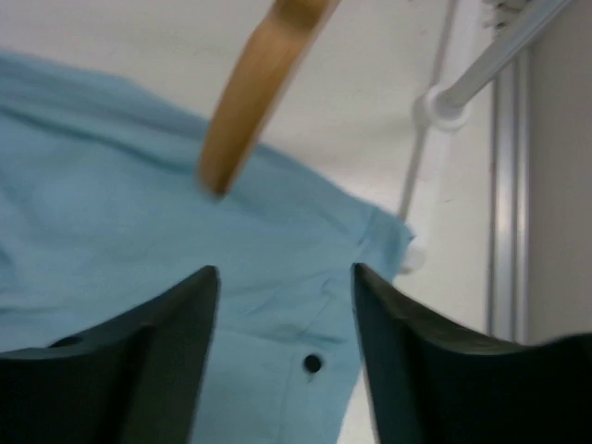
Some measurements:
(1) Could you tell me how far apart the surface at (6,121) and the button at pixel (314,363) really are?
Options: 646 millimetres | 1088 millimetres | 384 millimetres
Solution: 384 millimetres
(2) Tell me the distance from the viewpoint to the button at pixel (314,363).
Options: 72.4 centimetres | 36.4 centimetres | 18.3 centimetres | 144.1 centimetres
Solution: 36.4 centimetres
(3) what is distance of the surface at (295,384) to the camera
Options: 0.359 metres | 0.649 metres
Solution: 0.359 metres
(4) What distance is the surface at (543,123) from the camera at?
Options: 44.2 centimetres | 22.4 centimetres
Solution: 44.2 centimetres
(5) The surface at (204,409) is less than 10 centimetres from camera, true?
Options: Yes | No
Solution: No
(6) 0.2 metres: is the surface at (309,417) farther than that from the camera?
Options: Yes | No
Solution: Yes
